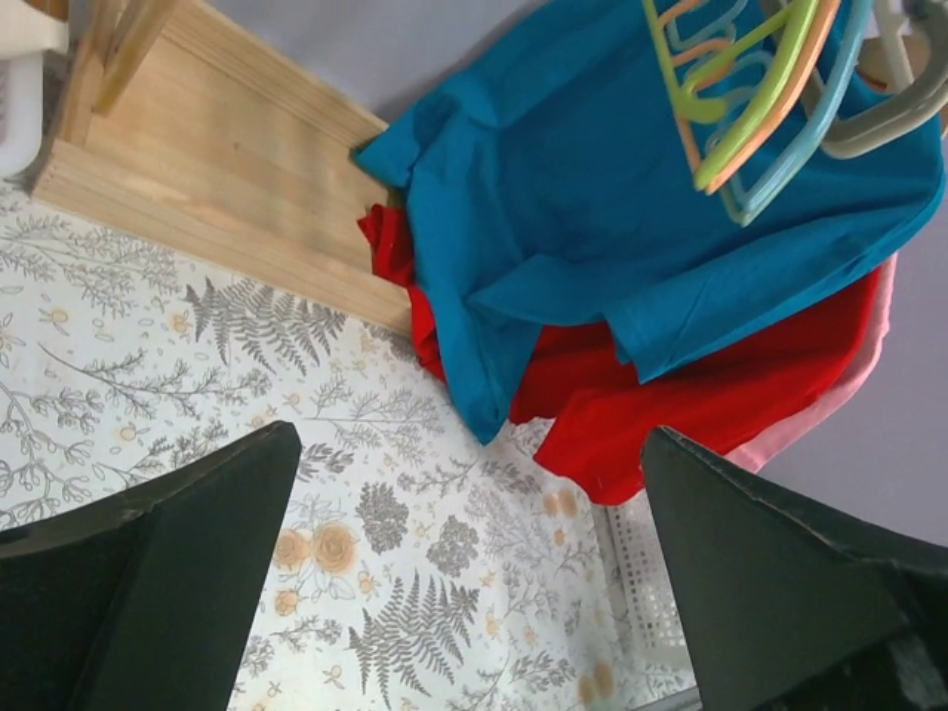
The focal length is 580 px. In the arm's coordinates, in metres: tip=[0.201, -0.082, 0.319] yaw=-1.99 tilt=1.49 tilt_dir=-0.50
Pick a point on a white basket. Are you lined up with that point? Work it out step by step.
White basket: pixel (24, 111)
Spot straight below the gripper: (79, 601)
Offset right in the image: about -0.132 m
Offset up in the image: about 0.216 m
Image right, in the arm's axes = (cos(yaw), sin(yaw)) = (cos(-1.99), sin(-1.99)) = (-0.407, -0.913)
Image up, in the arm's axes = (-sin(yaw), cos(yaw)) = (0.913, -0.407)
Move = offset right * image right + offset up * image up = -0.132 * (-0.407, -0.913) + 0.216 * (0.913, -0.407) = (0.251, 0.033) m
Target = tip + move = (0.201, -0.082) + (0.251, 0.033) = (0.452, -0.049) m
Length of the move = sqrt(0.251^2 + 0.033^2) = 0.253 m
Lined up (within 0.02 m)? 0.253 >= 0.02, so no
